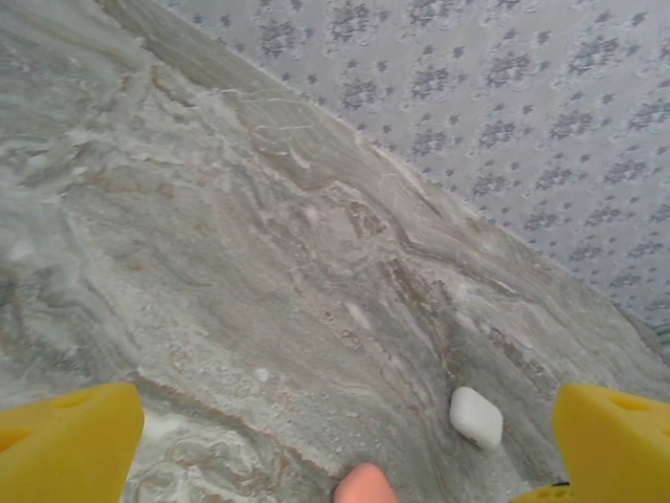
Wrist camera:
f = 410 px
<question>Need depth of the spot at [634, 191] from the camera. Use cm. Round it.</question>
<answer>Roughly 58 cm.</answer>
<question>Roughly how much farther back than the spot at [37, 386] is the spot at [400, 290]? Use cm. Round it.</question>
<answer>Approximately 20 cm.</answer>
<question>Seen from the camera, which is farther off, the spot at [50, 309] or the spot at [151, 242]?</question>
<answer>The spot at [151, 242] is further away.</answer>
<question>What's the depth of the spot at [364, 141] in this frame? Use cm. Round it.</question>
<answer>It's roughly 53 cm from the lens.</answer>
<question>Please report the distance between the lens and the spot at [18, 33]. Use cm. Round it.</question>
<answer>32 cm from the camera.</answer>
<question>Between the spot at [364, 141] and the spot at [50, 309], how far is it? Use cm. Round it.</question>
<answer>Around 39 cm.</answer>
